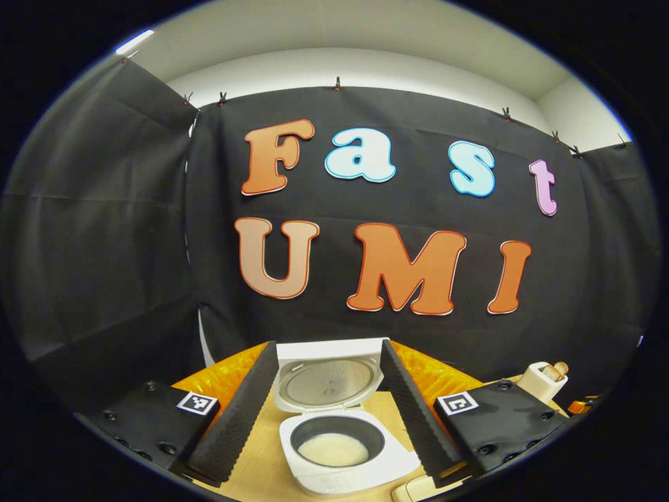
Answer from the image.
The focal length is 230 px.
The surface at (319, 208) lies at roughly 0.691 m from the camera.
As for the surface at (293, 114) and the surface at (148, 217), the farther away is the surface at (293, 114).
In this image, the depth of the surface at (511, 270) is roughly 0.612 m.
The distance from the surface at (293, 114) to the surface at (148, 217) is 0.675 m.
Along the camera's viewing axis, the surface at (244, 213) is 0.736 m out.
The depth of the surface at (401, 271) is 0.663 m.
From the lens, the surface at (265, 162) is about 0.708 m away.
